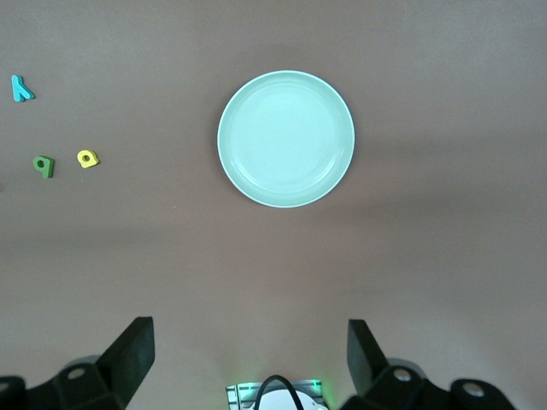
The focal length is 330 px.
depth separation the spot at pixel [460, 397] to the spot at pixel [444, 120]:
40.3 centimeters
